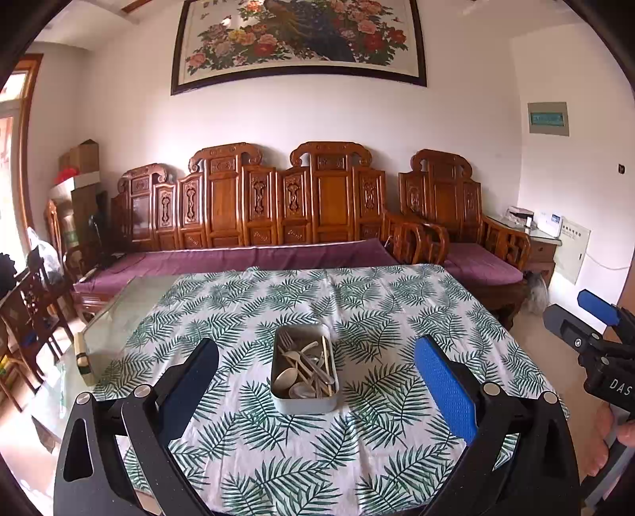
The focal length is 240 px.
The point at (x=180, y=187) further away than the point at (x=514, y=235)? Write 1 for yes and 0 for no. 1
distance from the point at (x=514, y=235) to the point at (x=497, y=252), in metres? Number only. 0.20
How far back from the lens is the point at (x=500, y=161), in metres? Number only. 1.44
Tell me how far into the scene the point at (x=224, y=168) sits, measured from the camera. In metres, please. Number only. 1.41
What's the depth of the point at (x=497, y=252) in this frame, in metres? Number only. 1.33
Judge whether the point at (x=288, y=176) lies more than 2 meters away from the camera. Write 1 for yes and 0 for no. 0
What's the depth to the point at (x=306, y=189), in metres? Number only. 1.47
